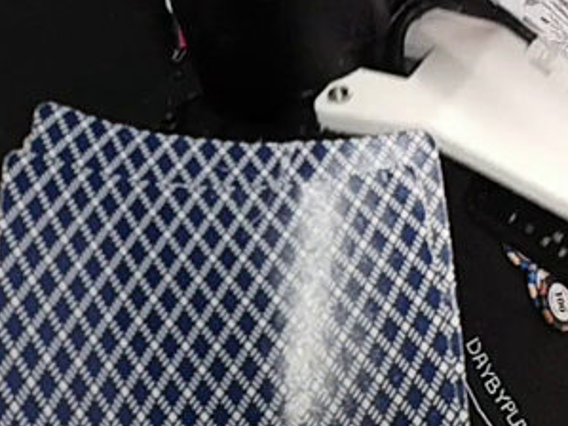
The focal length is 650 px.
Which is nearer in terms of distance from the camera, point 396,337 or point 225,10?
point 396,337

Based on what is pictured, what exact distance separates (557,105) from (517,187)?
2.5 centimetres

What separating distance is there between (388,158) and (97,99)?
10.63 inches

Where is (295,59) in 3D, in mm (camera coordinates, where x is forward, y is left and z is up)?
(153, -3, 37)

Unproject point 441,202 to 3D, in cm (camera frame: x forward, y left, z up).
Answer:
(9.0, -2.2, 0.1)

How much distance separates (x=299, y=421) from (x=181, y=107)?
121mm

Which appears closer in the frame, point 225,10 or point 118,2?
point 225,10

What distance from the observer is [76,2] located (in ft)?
1.159

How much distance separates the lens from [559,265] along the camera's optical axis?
14.9 centimetres

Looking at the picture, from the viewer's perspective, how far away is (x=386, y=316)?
0.270 ft

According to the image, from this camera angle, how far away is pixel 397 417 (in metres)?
0.077

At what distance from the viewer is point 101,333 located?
7.1cm

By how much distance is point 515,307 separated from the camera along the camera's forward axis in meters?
0.391

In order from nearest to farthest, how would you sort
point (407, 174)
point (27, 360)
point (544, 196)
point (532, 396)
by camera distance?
point (27, 360)
point (407, 174)
point (544, 196)
point (532, 396)

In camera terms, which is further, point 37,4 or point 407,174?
point 37,4

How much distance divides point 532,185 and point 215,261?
8.6 centimetres

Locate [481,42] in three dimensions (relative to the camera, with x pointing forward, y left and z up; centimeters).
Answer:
(15.8, -5.1, 4.3)

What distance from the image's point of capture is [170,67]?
36.1cm

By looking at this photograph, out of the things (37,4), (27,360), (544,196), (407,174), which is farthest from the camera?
(37,4)

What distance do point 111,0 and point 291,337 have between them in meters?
0.337

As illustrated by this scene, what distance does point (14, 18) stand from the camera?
33.0 centimetres

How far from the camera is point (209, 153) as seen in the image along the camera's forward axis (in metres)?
0.085

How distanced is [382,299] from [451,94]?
0.082 meters
